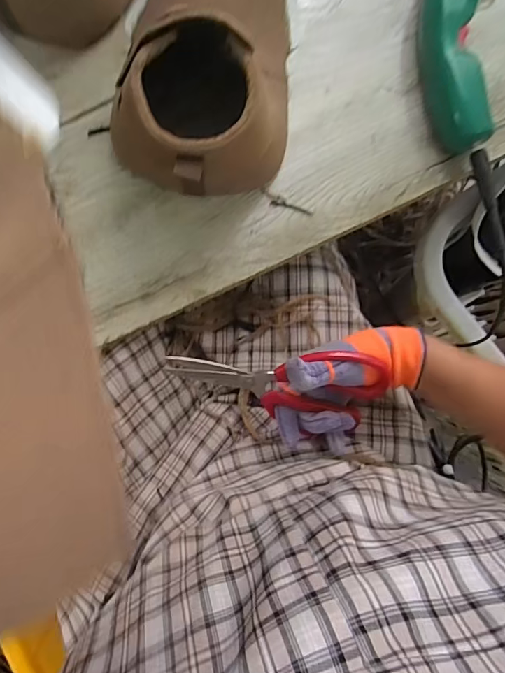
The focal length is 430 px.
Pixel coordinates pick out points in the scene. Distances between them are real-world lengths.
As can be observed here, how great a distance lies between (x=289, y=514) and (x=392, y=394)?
219 millimetres

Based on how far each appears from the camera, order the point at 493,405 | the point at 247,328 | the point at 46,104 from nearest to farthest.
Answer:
1. the point at 46,104
2. the point at 493,405
3. the point at 247,328

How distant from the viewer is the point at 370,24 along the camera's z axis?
0.476m

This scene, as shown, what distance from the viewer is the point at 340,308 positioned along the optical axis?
470 millimetres

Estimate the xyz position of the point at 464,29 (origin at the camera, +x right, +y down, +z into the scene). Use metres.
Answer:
(0.187, -0.276, 0.447)

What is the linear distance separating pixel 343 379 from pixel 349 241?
61.8 cm

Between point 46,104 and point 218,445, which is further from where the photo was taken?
point 218,445

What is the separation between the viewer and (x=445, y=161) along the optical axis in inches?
17.98

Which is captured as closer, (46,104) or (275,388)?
(46,104)

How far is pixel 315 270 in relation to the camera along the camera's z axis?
0.476 meters

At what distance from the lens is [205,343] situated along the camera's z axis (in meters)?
0.472

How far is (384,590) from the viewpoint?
0.651 feet

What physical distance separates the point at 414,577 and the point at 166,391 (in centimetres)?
28.9

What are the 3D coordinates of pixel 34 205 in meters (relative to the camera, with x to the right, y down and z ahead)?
(-0.074, -0.044, 0.142)

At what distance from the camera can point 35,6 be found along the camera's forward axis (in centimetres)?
39.6

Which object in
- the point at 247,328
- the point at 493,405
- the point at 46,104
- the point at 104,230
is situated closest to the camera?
the point at 46,104

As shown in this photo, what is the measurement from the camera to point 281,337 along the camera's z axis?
0.467 metres

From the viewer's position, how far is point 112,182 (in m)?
0.422

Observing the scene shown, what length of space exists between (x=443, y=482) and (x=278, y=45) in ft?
1.360

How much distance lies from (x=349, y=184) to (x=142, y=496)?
0.357 metres

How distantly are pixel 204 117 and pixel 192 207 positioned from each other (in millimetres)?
104

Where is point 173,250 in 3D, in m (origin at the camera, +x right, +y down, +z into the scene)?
(-0.078, -0.081, 0.417)

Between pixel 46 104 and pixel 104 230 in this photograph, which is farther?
pixel 104 230
